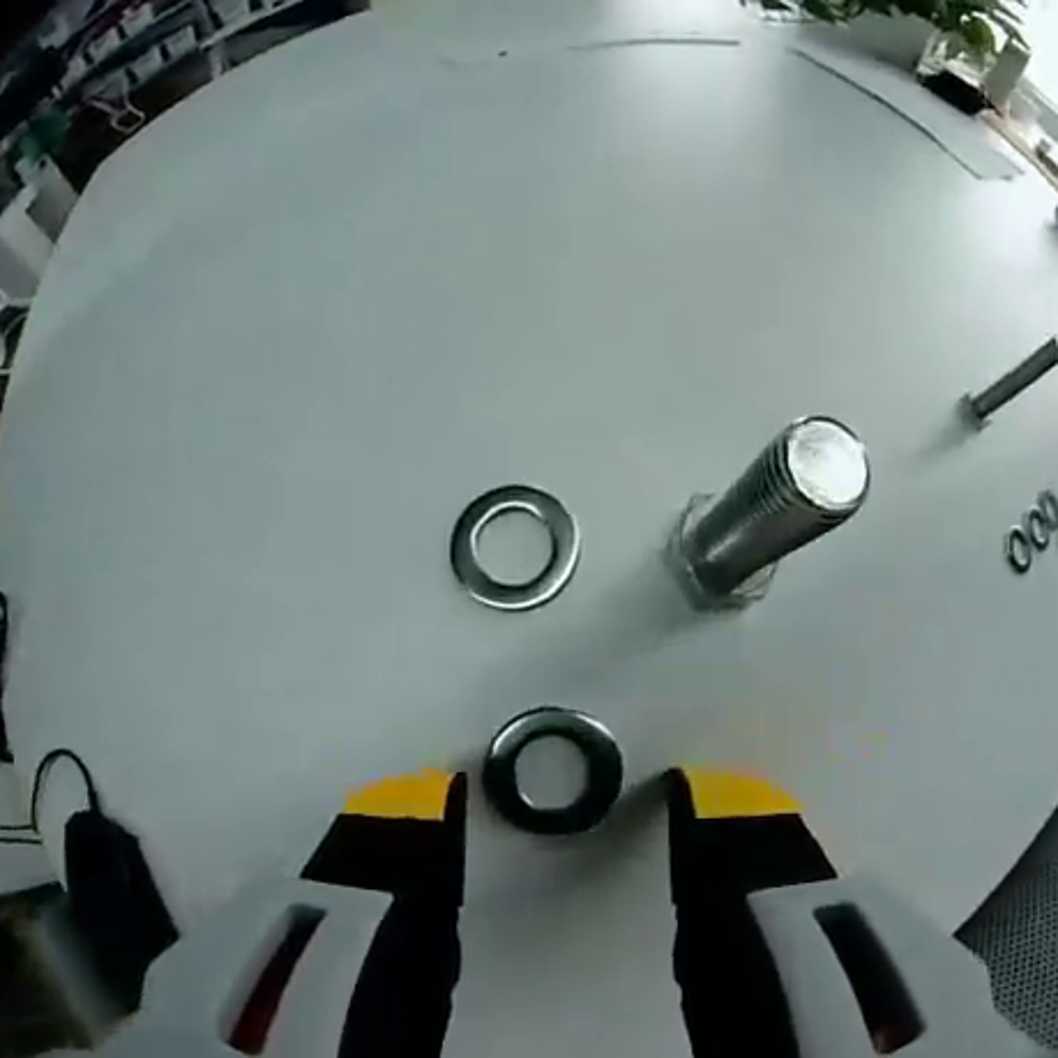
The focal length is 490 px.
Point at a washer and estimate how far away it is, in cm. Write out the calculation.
Pixel: (512, 499)
Edge pixels: (450, 548), (579, 548)
Span in pixels = 579 − 450 = 129 px
Actual span ≈ 3.7 cm
Depth = focal length × actual span ÷ span in pixels = 490 × 3.7 ÷ 129 = 14.1 cm
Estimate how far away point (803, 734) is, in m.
0.125
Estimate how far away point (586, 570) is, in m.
0.137
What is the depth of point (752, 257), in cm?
16.3
